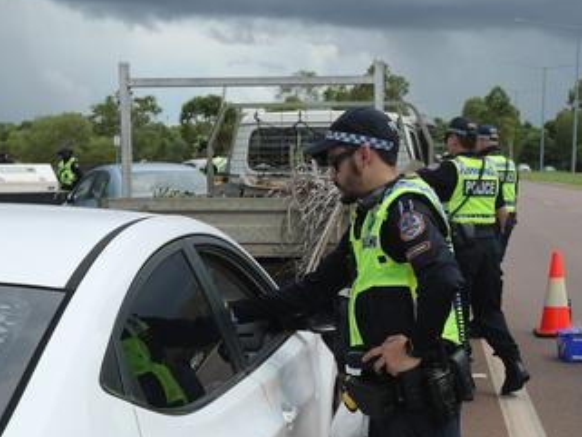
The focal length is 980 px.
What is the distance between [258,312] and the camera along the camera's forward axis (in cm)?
353

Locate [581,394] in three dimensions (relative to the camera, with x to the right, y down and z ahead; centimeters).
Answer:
(204, 124, 667)

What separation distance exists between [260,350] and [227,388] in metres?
0.55

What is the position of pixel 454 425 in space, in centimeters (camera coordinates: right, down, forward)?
(52, 67, 309)

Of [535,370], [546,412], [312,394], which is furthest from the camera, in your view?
[535,370]

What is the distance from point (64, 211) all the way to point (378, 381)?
111 centimetres

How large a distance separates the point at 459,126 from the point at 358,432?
446 centimetres

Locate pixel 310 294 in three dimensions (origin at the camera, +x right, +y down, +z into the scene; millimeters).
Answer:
(75, 285, 3661)

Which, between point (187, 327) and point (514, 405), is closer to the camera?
point (187, 327)

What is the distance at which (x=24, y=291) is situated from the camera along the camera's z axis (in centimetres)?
229

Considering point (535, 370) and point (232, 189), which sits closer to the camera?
point (535, 370)

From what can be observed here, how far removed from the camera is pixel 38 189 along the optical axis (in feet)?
63.1

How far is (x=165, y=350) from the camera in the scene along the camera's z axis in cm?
270

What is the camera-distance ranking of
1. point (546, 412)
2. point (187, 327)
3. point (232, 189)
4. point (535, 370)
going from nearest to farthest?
point (187, 327)
point (546, 412)
point (535, 370)
point (232, 189)

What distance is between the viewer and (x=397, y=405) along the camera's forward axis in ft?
9.91

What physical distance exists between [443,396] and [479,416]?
11.4ft

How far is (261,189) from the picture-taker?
407 inches

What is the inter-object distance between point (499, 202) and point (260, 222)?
1.92 metres

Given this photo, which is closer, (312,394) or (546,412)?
(312,394)

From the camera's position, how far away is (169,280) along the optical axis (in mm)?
2861

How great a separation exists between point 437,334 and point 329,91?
704 inches

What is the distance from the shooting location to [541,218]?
26510 millimetres

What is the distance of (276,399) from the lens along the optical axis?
3.13 metres
